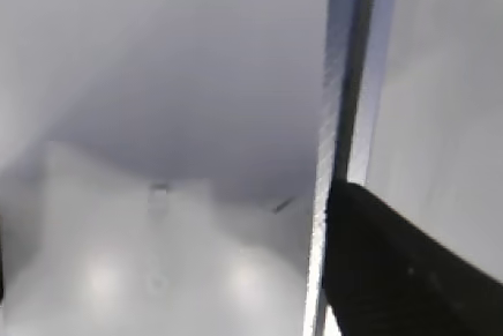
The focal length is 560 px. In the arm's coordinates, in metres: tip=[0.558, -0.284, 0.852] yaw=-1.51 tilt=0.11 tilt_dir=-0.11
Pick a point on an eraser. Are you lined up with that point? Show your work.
Eraser: pixel (156, 75)
Where the gripper would land: (163, 220)
Error right in the picture ≈ -0.001 m
Error up in the picture ≈ 0.033 m
Picture right, in the arm's axes = (cos(yaw), sin(yaw)) = (cos(-1.51), sin(-1.51)) = (0.061, -0.998)
Picture up, in the arm's axes = (-sin(yaw), cos(yaw)) = (0.998, 0.061)
Move = error right * picture right + error up * picture up = -0.001 * (0.061, -0.998) + 0.033 * (0.998, 0.061) = (0.033, 0.003) m
Goal = tip + move = (0.558, -0.284) + (0.033, 0.003) = (0.591, -0.281) m
Length of the move = sqrt(0.033^2 + 0.003^2) = 0.033 m
Lined up (within 0.02 m)? 0.033 >= 0.02, so no
